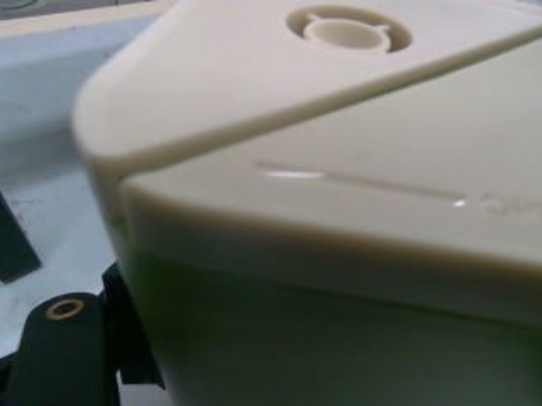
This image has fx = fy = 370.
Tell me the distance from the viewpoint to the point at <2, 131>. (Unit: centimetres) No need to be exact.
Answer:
22
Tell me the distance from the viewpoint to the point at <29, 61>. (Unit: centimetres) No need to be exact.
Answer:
28
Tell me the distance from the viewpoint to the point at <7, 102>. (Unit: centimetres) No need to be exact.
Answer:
24
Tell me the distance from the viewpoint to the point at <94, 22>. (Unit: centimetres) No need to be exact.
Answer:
34
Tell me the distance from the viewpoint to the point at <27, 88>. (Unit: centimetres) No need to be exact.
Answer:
26
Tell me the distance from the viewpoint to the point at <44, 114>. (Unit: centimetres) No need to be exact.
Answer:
24
